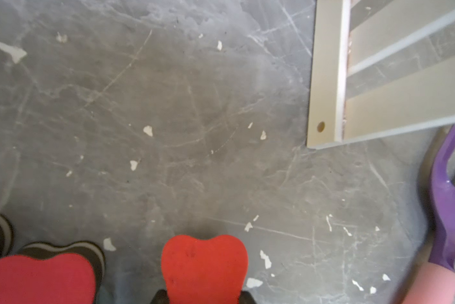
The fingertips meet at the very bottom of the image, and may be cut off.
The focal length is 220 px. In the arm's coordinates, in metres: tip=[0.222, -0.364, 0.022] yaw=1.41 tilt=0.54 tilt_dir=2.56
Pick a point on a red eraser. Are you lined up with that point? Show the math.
Red eraser: pixel (203, 271)
Going straight down, the gripper lands at: (199, 303)
Gap right in the image ≈ 0.001 m
Gap up in the image ≈ 0.014 m
Image right, in the arm's axes = (cos(yaw), sin(yaw)) = (cos(1.41), sin(1.41)) = (0.160, 0.987)
Image up, in the arm's axes = (-sin(yaw), cos(yaw)) = (-0.987, 0.160)
Move = gap right · image right + gap up · image up = 0.001 · (0.160, 0.987) + 0.014 · (-0.987, 0.160) = (-0.014, 0.003) m
Goal = tip + move = (0.222, -0.364) + (-0.014, 0.003) = (0.208, -0.361) m
Distance to move = √((-0.014)² + 0.003²) = 0.014 m
Lined up (within 0.02 m)? 0.014 < 0.02, so yes
